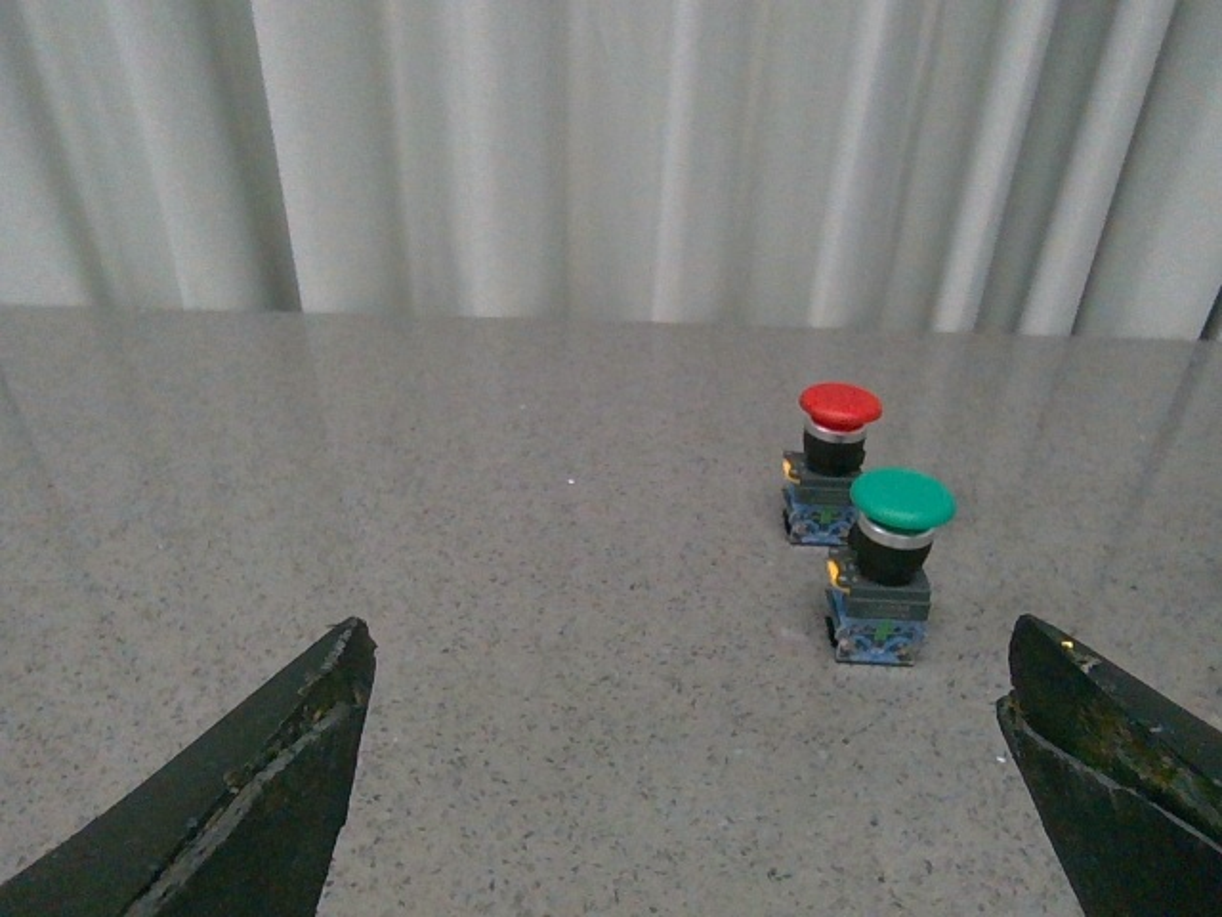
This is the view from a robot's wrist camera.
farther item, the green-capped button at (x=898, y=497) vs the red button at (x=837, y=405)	The red button.
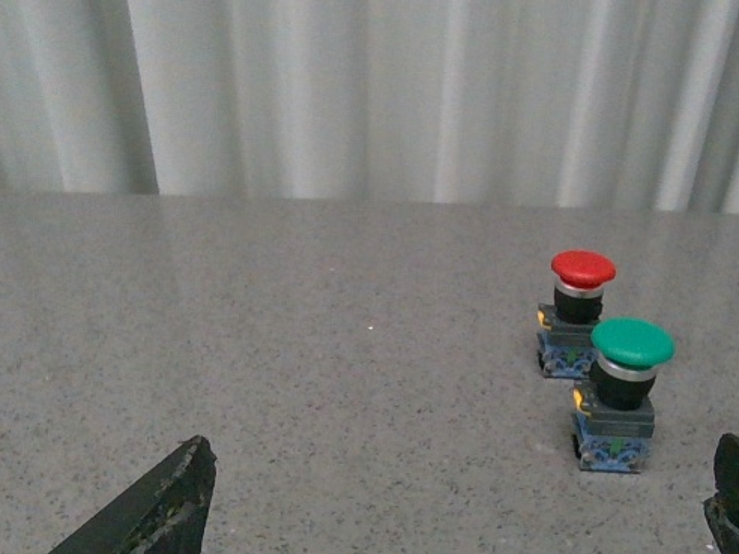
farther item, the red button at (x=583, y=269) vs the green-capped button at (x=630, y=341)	The red button.
